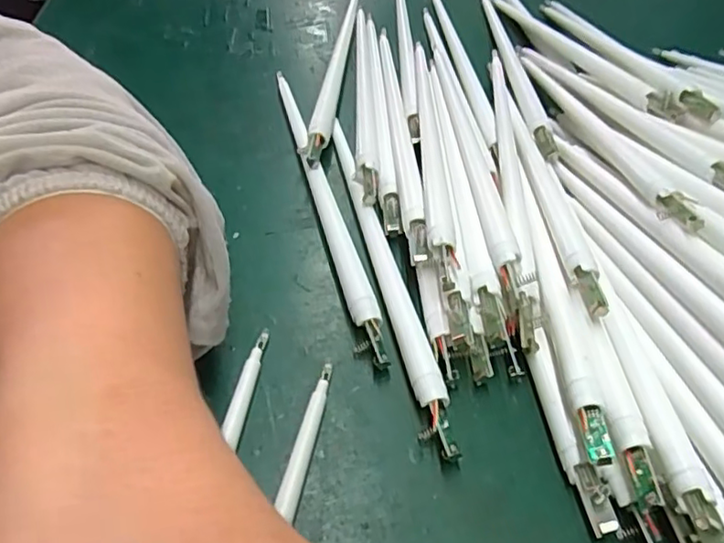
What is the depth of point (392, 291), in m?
0.255
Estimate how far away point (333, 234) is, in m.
0.287
